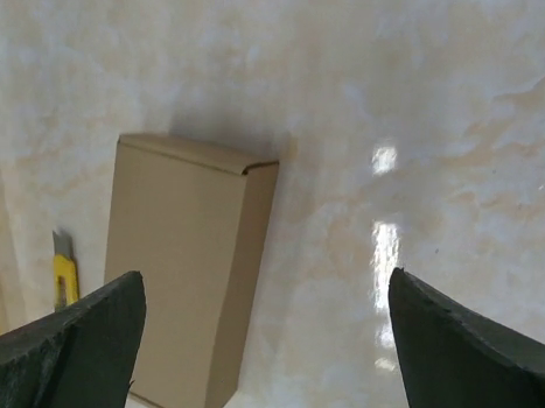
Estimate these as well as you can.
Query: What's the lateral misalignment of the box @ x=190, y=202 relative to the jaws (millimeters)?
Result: Something like 49 mm to the left.
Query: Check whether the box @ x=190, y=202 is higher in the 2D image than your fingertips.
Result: Yes.
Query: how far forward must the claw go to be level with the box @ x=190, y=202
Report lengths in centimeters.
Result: That'd be 10.3 cm.
